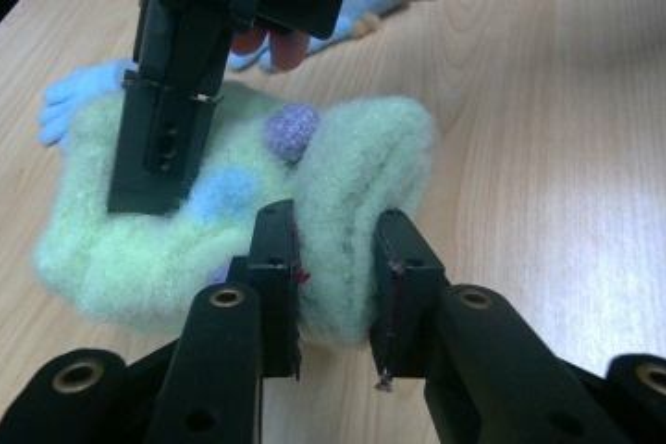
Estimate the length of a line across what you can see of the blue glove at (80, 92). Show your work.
Real size ≈ 7.5 cm
Endpoints: (40, 140), (105, 64)
Apparent size = √((105 - 40)² + (140 - 64)²) = 100 px
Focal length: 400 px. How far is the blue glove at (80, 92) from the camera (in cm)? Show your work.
Distance = focal length · real size / apparent size = 400 · 7.5 / 100 = 30.0 cm
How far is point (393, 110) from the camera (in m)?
0.089
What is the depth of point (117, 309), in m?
0.097
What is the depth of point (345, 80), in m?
0.241
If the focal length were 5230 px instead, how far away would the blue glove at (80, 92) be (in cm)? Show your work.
Distance = focal length · real size / apparent size = 5230 · 7.5 / 100 = 392.2 cm
